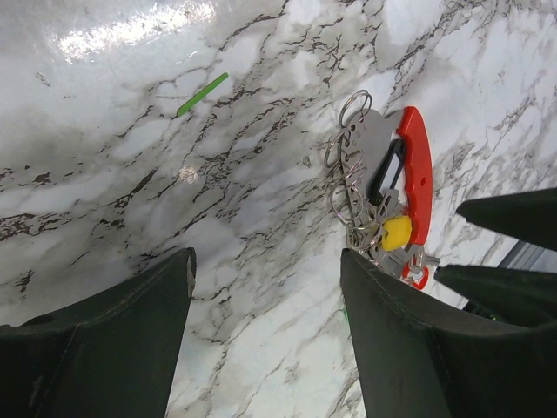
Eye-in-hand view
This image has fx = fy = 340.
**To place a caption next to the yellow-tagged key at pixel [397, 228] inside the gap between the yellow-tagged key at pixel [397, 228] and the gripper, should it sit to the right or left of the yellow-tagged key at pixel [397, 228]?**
Left.

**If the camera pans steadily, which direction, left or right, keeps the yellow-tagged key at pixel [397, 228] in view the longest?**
Right.

